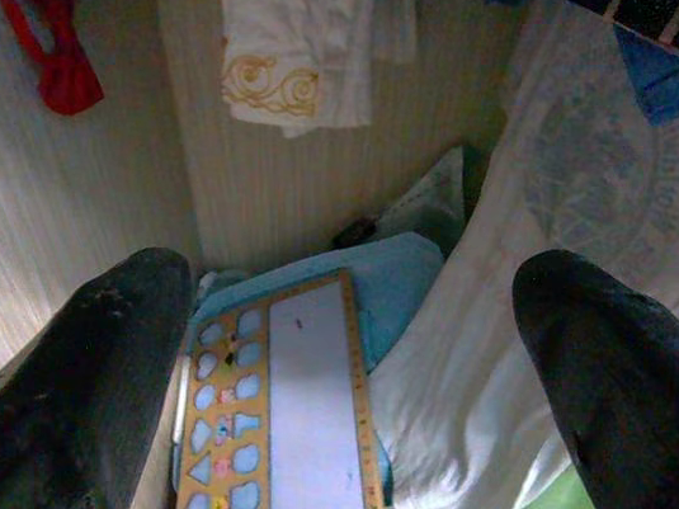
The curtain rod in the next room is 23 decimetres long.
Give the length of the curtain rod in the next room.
23 decimetres
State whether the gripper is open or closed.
Open
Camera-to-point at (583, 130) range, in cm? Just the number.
30.7
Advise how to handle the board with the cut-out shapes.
Grip it gently by its frame and lift it slowly, keeping clear of the hanging fabric.
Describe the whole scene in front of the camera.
Two dark gripper fingers reach into what looks like a closet or cabinet with light, wood-grained walls. Pale fabric with a faded print hangs on the right, a white cloth with gold swirls hangs at the top, and something red hangs at the upper left. At the bottom, a yellow-framed board with a white panel and cut-out shapes rests against light blue material.
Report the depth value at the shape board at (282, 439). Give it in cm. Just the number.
49.5
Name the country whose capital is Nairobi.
Kenya
